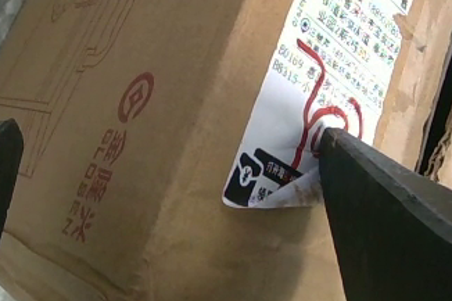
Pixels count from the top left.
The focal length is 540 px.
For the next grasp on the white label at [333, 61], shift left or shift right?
Going by the photo, right.

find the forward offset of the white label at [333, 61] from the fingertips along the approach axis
Roughly 1.8 centimetres ahead of the tips.

